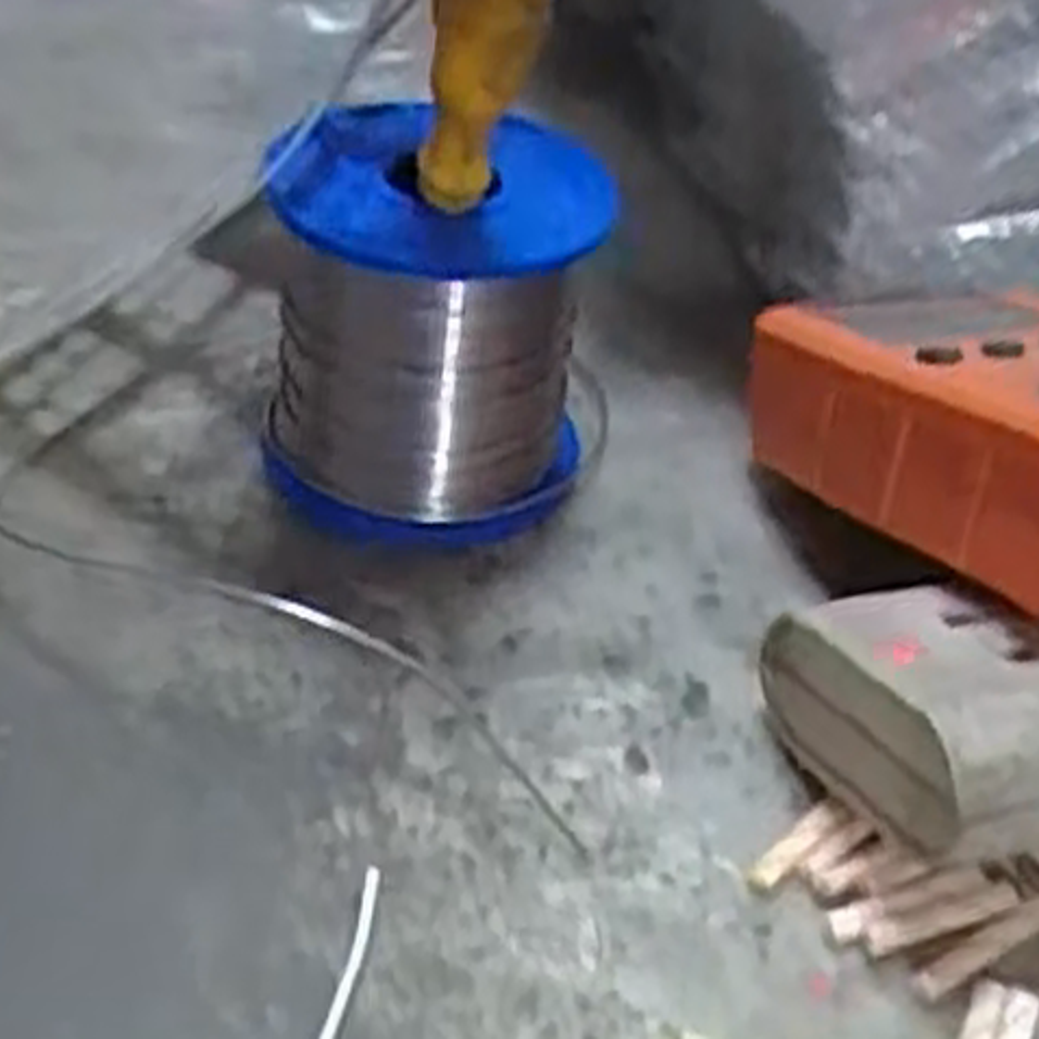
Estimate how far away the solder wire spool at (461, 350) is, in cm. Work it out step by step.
Edges: (427, 102), (427, 544)
Physical span ≈ 8.9 cm
Apparent span = 544 - 102 = 442 px
Focal length ≈ 1680 px
Distance from the camera = focal length · physical span / apparent span = 1680 · 8.9 / 442 = 33.8 cm
